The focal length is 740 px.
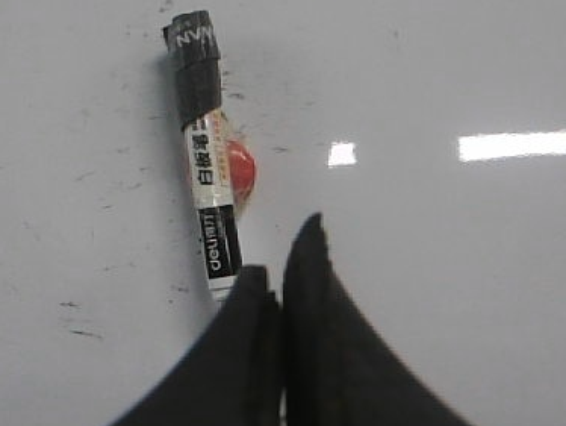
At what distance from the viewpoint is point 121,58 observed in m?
0.33

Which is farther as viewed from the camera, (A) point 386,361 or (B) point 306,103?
(B) point 306,103

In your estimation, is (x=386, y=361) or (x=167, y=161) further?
(x=167, y=161)

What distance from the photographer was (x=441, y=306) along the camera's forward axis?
1.066 feet

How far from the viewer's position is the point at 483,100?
326mm

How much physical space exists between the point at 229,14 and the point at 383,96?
78 millimetres

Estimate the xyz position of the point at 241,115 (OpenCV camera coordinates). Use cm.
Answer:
(-1.8, -4.3, 32.6)

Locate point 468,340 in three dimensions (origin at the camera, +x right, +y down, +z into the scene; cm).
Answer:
(7.9, 5.4, 32.5)

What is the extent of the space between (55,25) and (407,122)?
163 mm

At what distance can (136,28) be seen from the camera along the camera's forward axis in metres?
0.33

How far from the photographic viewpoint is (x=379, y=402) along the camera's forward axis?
0.08 metres

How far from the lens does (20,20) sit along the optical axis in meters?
0.33

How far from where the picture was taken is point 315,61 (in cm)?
32.6

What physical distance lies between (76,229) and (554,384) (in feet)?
0.71

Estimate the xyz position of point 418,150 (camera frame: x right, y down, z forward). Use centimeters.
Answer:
(6.0, -2.7, 32.6)

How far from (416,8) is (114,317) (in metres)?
0.19

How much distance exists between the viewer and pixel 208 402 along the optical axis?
8.3cm

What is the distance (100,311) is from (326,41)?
0.15 metres

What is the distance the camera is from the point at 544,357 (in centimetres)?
32.5

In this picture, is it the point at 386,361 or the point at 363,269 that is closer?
the point at 386,361

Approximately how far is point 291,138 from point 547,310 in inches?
5.22
